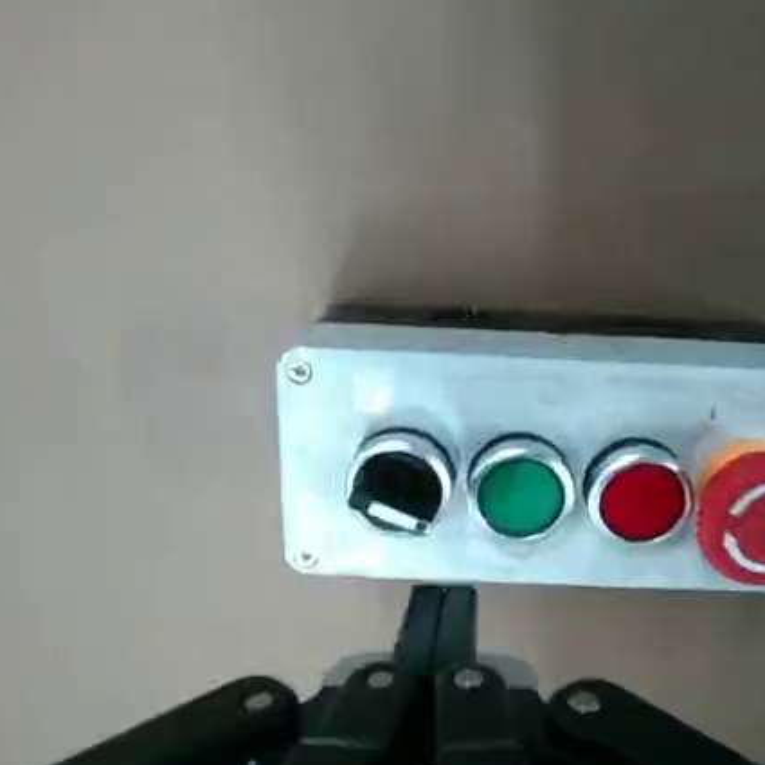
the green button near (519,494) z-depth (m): 0.191
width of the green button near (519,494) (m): 0.024
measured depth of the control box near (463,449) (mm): 196
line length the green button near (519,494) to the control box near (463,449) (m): 0.020
